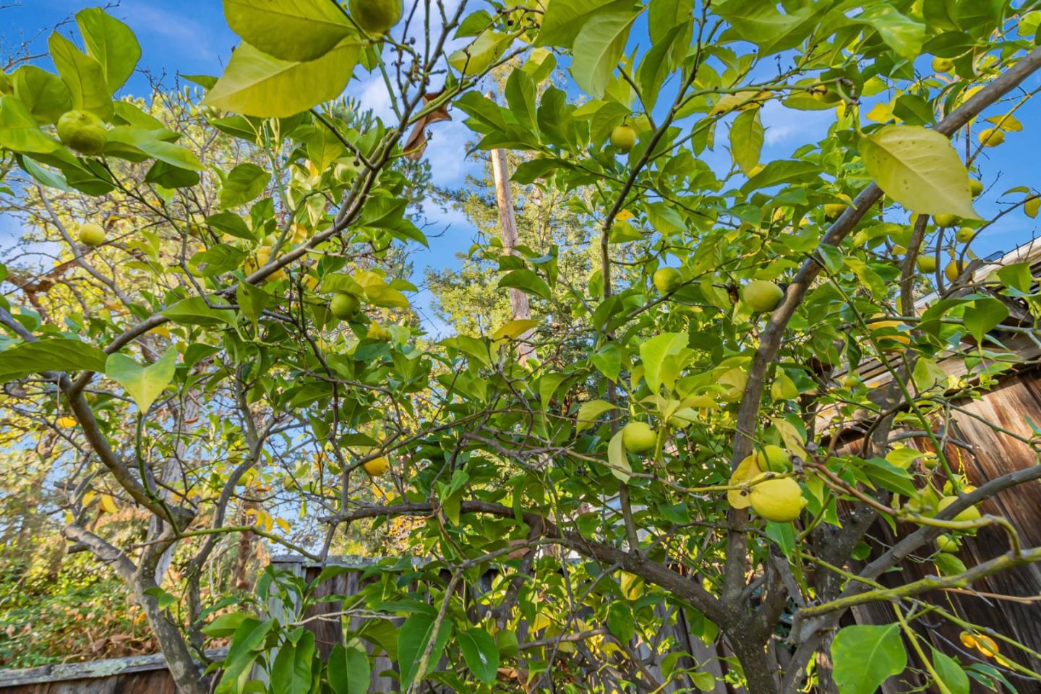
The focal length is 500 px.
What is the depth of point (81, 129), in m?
0.501
